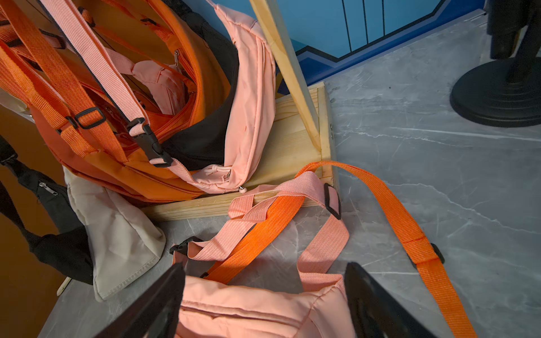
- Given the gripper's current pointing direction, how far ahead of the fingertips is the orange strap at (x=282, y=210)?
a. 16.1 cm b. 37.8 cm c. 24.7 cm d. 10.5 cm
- a.
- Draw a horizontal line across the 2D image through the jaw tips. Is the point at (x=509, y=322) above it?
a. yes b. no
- b.
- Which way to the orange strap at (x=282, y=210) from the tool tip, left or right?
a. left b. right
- b.
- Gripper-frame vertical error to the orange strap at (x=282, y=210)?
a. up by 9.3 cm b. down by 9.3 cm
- b.
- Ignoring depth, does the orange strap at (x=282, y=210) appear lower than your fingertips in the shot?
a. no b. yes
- a.
